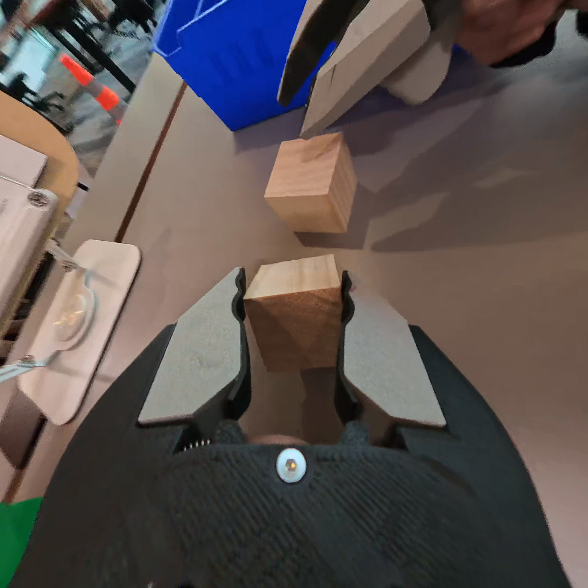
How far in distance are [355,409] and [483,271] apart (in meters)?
0.14

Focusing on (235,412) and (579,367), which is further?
(579,367)

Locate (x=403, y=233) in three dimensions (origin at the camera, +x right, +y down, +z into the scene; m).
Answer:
(0.081, -0.044, 0.182)

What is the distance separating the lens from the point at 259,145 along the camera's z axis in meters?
0.28

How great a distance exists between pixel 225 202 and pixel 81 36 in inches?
116.82

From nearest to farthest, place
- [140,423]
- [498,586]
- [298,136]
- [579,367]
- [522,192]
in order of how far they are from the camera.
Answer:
1. [498,586]
2. [140,423]
3. [579,367]
4. [522,192]
5. [298,136]

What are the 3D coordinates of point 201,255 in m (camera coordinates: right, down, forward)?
(-0.100, -0.041, 0.268)

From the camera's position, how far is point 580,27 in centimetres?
14.9

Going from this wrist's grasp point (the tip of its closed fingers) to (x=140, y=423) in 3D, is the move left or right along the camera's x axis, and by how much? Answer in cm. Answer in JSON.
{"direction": "left", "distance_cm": 3.8}

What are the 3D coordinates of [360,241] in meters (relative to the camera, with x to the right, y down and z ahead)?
(0.052, -0.042, 0.195)

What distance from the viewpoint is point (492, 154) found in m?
0.17

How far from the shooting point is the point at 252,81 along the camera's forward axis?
245 millimetres

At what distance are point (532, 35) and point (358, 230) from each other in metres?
0.14

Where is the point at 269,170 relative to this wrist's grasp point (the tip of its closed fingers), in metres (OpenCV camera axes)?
(-0.026, -0.117, 0.110)

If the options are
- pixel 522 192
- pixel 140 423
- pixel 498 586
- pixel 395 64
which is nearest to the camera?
pixel 498 586

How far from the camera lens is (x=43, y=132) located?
8.49 inches

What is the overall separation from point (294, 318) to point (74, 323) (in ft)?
1.09

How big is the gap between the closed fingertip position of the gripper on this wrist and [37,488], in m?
0.38

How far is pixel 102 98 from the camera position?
4.408ft

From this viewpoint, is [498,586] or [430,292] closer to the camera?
[498,586]

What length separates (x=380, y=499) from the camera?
45mm

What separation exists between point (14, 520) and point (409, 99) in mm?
394

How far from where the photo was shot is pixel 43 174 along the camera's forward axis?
0.21m

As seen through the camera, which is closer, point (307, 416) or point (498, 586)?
point (498, 586)

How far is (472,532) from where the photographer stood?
0.137 ft

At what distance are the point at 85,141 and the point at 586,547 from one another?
13.408 feet

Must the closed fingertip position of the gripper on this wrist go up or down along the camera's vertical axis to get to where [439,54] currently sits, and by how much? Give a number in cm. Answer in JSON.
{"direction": "up", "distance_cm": 9.8}
